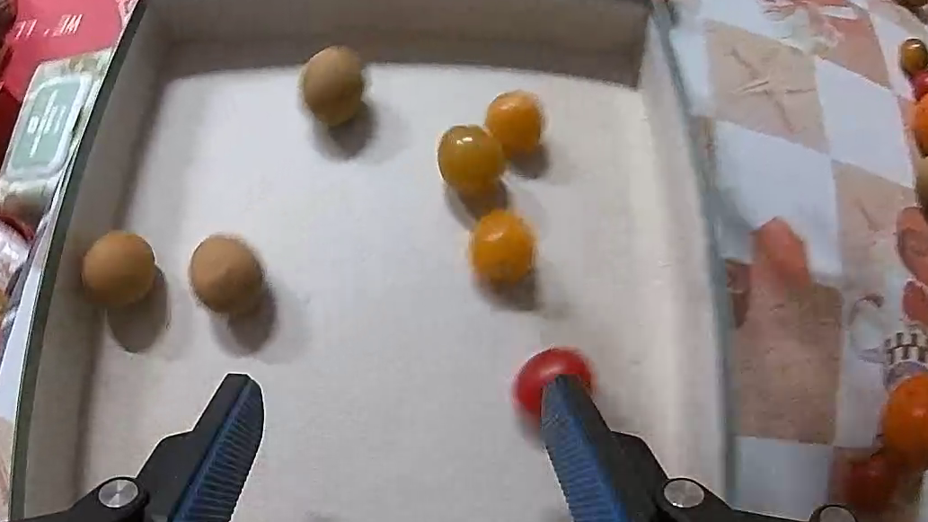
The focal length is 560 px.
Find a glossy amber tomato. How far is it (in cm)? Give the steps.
Position in the image: (468, 155)
Edge pixels: (444, 134), (494, 184)
Apparent size = sqrt((494 - 444)^2 + (184 - 134)^2) = 71 px
Real size: about 2.3 cm
Distance from the camera = focal length * real size / apparent size = 560 * 2.3 / 71 = 18.1 cm
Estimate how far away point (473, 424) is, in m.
0.16
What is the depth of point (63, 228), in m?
0.16
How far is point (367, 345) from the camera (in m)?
0.17
